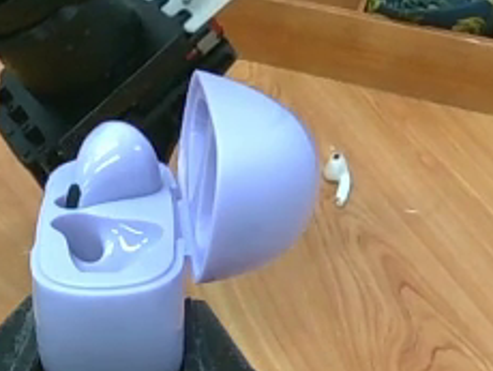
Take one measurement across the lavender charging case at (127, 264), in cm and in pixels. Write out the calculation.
Real size: about 4.7 cm
Opposite edges: (44, 370), (263, 95)
Apparent size = sqrt((263 - 44)^2 + (370 - 95)^2) = 352 px
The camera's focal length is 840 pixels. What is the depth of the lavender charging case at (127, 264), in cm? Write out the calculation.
Depth = focal length * real size / apparent size = 840 * 4.7 / 352 = 11.2 cm
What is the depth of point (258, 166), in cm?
10.4
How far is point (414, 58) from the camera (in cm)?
51.9
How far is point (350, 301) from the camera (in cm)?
40.7
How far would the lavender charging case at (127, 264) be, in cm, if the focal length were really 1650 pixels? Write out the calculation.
Depth = focal length * real size / apparent size = 1650 * 4.7 / 352 = 22.0 cm
